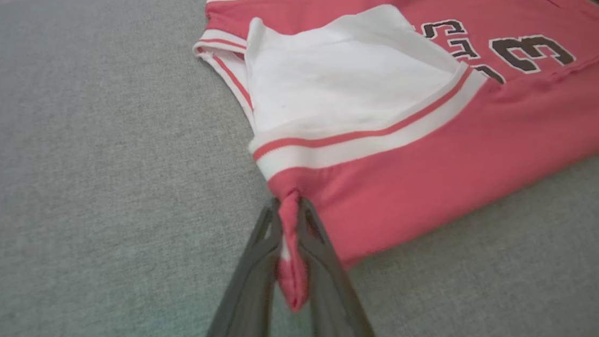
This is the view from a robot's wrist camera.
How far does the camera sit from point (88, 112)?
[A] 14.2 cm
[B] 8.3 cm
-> [A] 14.2 cm
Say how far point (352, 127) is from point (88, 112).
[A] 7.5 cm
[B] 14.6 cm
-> [B] 14.6 cm
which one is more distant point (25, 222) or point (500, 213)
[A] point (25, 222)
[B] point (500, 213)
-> [B] point (500, 213)
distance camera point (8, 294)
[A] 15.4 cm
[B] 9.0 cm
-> [B] 9.0 cm
